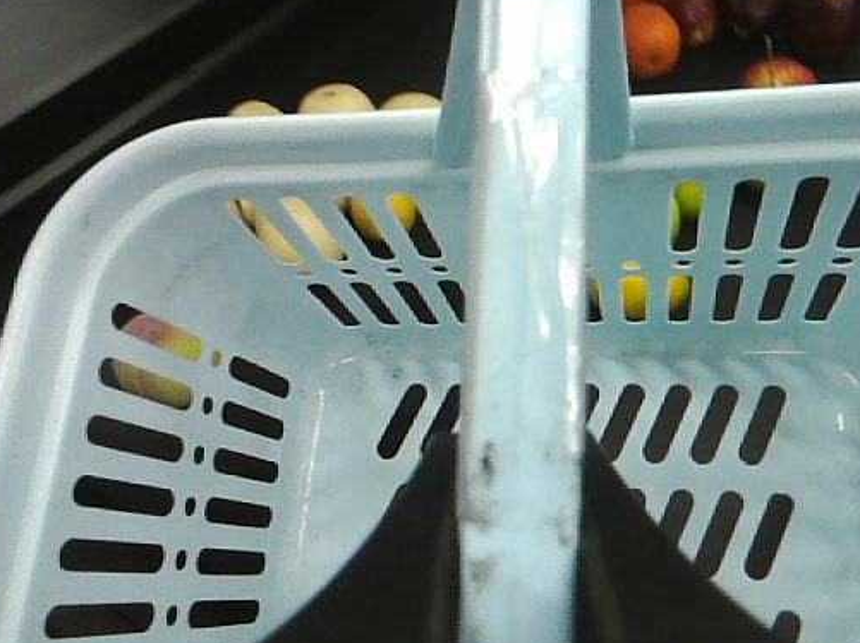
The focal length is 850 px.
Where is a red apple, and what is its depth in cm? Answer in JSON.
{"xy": [776, 71], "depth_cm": 81.8}
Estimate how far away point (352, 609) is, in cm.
7.6
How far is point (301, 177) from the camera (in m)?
0.239
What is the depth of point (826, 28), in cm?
88.4
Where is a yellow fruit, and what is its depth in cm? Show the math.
Location: (337, 96)
Opposite edges: (302, 99), (365, 96)
Apparent size = √((365 − 302)² + (99 − 96)²) = 63 px
Actual size ≈ 6.1 cm
Distance from the camera = focal length × actual size ÷ apparent size = 850 × 6.1 ÷ 63 = 82.3 cm
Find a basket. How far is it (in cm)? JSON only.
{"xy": [823, 371], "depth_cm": 32.3}
